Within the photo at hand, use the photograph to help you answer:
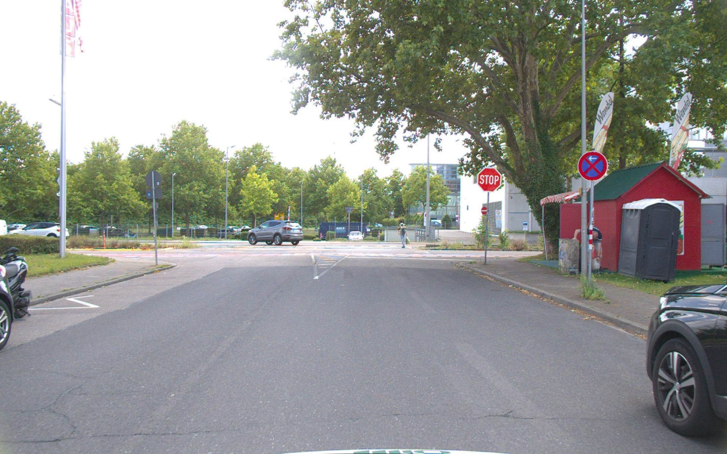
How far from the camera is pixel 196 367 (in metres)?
6.43

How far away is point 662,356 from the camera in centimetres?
496

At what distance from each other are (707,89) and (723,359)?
76.4 feet

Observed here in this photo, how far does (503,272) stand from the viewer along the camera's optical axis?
19.1 meters

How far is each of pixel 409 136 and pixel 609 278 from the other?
1408 centimetres

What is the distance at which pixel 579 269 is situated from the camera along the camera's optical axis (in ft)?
57.5

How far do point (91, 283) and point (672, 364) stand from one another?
552 inches

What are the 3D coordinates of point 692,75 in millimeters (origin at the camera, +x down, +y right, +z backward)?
(-5601, 12794, -24228)

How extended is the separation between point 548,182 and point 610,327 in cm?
1473

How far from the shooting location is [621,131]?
80.5 feet

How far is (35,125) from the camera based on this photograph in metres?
75.3

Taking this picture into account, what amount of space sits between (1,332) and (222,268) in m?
13.1

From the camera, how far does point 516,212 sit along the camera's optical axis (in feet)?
201

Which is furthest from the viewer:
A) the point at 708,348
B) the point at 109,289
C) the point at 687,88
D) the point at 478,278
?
the point at 687,88

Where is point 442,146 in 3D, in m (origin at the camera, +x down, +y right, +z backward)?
(-3.38, 3.35, -28.20)

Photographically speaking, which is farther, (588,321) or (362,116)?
(362,116)

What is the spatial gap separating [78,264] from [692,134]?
23.0 metres

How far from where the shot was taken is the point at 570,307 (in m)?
12.1

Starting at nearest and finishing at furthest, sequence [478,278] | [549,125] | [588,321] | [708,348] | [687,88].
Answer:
1. [708,348]
2. [588,321]
3. [478,278]
4. [687,88]
5. [549,125]

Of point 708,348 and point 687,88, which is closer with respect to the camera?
point 708,348

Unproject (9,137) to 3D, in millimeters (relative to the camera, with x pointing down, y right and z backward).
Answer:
(-9638, -42202, -71716)

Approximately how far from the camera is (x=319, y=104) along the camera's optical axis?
29.0m
